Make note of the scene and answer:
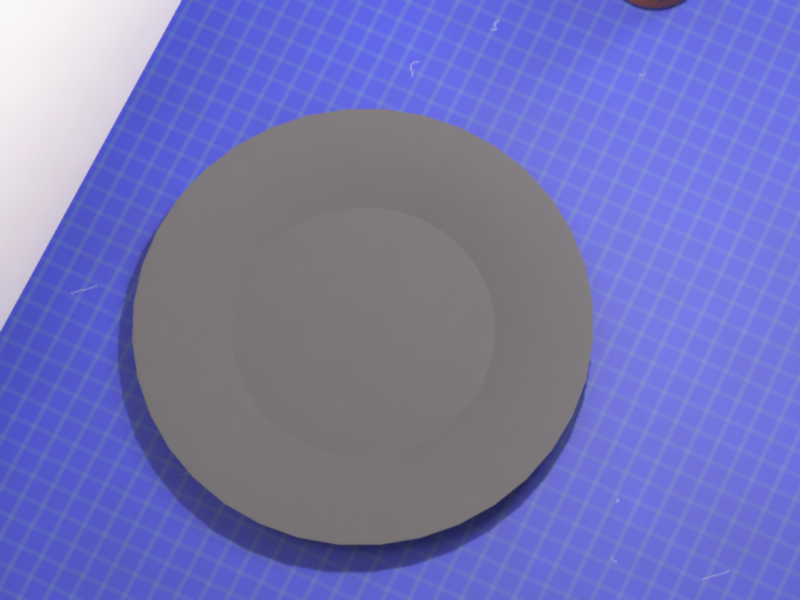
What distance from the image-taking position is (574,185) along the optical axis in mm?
1692

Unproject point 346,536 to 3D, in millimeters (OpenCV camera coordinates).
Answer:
(-26, 117, 1616)

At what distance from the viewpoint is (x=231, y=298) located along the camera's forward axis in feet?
5.483

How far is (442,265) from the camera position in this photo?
1675 mm

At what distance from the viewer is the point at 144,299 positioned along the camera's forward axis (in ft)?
5.446

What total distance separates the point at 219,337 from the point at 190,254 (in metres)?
0.046

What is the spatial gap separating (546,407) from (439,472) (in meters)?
0.063

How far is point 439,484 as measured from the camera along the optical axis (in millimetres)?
1628

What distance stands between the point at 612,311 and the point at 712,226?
0.228 feet

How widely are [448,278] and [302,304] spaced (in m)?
0.076

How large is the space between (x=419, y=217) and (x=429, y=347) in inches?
2.78

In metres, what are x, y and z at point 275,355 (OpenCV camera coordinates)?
(-0.063, 0.028, 1.661)

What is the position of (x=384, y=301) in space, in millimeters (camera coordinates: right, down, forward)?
(-8, 1, 1669)

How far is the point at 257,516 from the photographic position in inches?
63.78

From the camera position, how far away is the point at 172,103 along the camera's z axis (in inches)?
67.47

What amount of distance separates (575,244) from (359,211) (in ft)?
0.373

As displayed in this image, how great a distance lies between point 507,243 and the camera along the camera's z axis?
167.1 cm

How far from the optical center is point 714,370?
1.656 metres
